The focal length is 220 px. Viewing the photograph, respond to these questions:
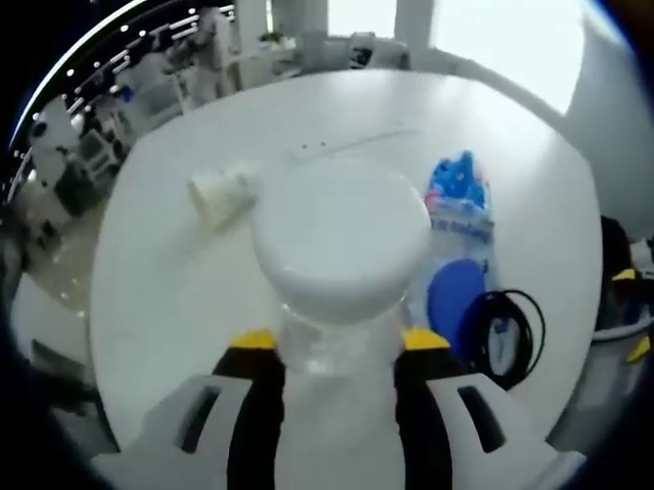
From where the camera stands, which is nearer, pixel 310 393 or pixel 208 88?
pixel 310 393

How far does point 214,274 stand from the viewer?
0.713ft

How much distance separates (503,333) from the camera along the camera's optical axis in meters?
0.168

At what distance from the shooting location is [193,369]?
15.5 centimetres

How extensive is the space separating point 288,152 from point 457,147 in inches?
13.80

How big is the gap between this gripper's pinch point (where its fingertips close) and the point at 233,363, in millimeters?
66

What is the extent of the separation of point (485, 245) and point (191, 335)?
35.4cm

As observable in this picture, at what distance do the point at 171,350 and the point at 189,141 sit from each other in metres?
0.473

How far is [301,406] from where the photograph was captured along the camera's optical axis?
146mm

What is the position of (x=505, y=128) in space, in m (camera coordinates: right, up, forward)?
(0.624, 0.415, 0.531)

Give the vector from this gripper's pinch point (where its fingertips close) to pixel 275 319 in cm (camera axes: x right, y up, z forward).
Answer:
(-5.5, -2.4, 6.8)

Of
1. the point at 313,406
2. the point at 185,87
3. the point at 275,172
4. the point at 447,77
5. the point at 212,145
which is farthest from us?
the point at 185,87

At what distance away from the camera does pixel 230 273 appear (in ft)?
0.717

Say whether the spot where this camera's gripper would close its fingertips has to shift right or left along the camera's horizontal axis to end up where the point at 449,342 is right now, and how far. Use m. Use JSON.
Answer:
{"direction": "right", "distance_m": 0.107}

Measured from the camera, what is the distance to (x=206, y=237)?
246 millimetres

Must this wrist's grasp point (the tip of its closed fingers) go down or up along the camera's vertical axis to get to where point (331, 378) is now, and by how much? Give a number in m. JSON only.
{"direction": "down", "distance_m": 0.070}

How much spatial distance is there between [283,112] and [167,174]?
12.14 inches

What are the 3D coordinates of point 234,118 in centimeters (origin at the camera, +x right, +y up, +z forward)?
(-26.1, 31.6, 45.3)

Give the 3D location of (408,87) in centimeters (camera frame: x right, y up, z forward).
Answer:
(28.0, 59.2, 64.8)

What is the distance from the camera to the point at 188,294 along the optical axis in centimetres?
20.1

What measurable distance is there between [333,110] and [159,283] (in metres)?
0.498

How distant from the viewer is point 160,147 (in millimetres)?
409

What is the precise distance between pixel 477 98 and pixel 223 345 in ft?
4.247

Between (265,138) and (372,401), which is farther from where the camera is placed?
(265,138)

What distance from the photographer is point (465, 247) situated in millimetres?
223

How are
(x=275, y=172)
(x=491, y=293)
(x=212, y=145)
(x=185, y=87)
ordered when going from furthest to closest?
(x=185, y=87) → (x=212, y=145) → (x=275, y=172) → (x=491, y=293)

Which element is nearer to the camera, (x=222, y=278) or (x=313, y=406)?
(x=313, y=406)
